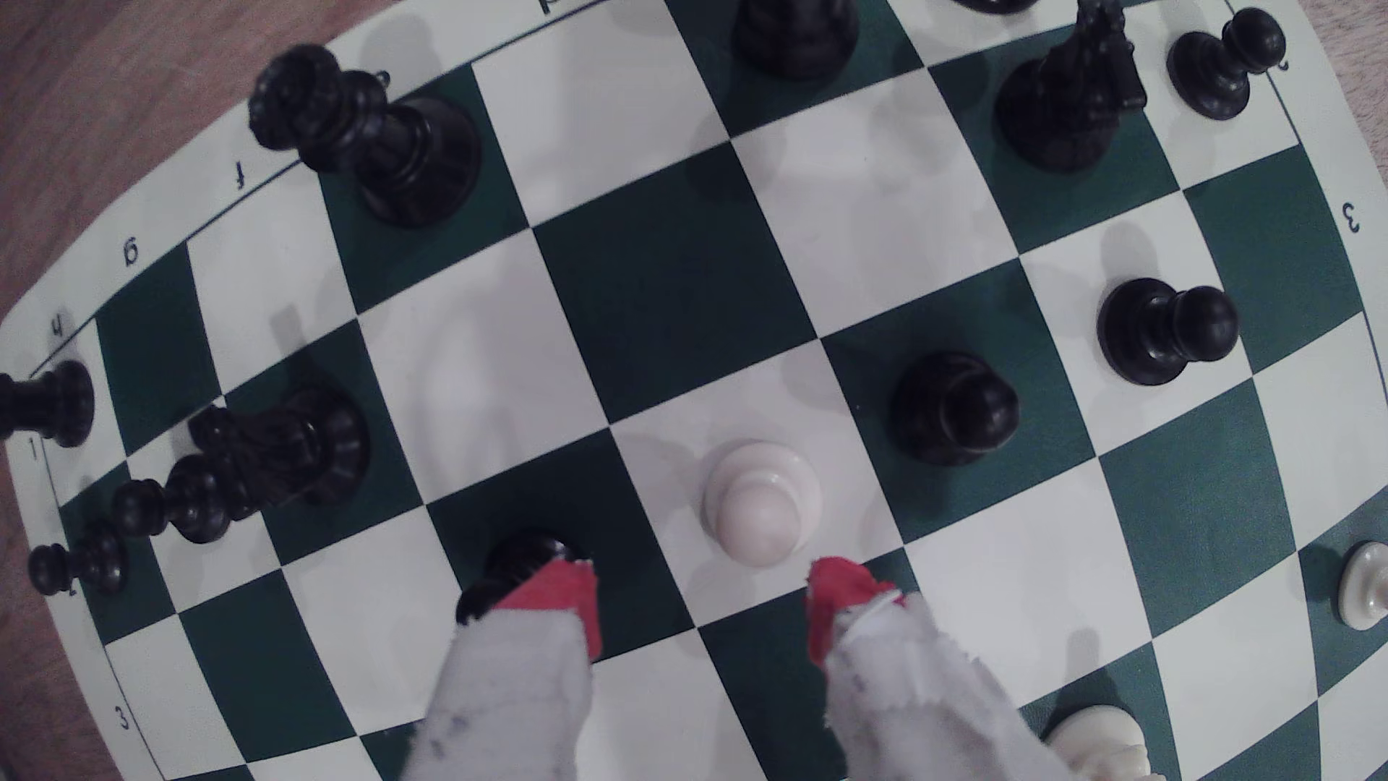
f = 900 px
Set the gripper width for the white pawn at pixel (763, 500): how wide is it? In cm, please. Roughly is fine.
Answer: 2 centimeters.
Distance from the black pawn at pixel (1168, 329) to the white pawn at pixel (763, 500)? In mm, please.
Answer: 70 millimeters.
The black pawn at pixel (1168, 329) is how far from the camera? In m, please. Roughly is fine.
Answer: 0.12 meters.
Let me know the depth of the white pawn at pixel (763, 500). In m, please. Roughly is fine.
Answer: 0.14 meters.
